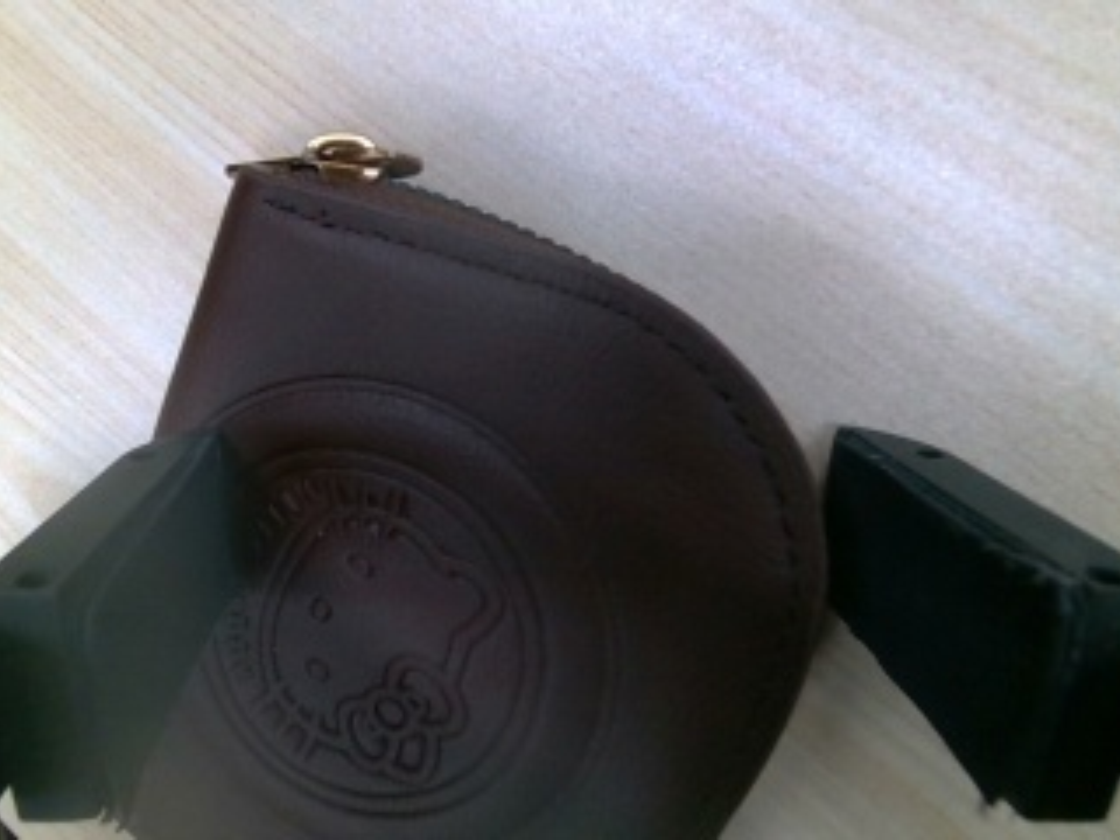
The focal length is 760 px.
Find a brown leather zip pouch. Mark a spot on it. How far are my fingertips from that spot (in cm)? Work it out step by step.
Where the fingertips would meet: pixel (516, 478), depth ≈ 11.2 cm
Brown leather zip pouch: pixel (502, 663), depth ≈ 8.7 cm
Forward = object depth − fingertip depth = 8.7 − 11.2 = -2.5 cm
Right of the fingertips ≈ -0.4 cm
Down from the fingertips ≈ 1.9 cm
Straight-line distance = √(forward² + right² + down²) = √((-2.5)² + (-0.4)² + 1.9²) = 3.2 cm
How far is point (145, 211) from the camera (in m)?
0.12
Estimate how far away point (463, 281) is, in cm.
8.0
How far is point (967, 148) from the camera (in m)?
0.09
